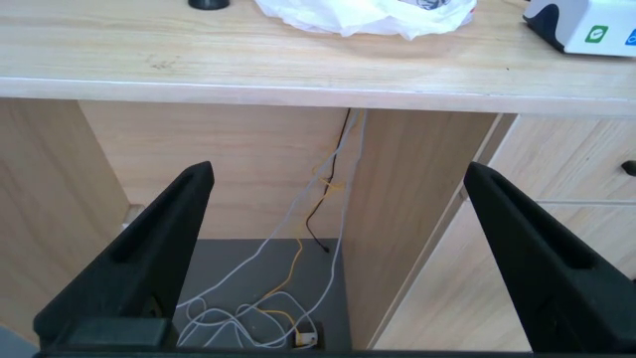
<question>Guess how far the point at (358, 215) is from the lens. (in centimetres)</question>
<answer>97.3 centimetres</answer>
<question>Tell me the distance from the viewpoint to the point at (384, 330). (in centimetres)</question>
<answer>74.7 centimetres</answer>
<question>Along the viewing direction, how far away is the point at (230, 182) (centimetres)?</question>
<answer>104.7 centimetres</answer>
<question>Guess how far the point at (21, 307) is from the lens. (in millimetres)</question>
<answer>684 millimetres</answer>
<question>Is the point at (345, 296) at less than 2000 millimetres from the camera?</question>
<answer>yes</answer>
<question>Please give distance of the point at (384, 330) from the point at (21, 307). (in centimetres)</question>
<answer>78.1 centimetres</answer>
